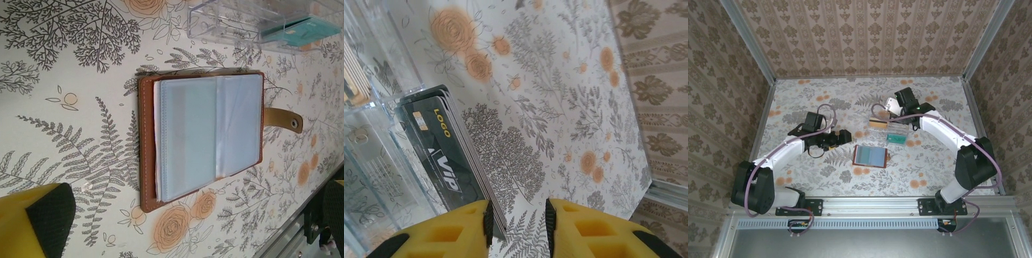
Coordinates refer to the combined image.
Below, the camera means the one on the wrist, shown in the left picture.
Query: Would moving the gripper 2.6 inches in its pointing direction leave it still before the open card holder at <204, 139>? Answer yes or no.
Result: Yes
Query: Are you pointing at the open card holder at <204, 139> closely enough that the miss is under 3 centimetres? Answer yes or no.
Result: No
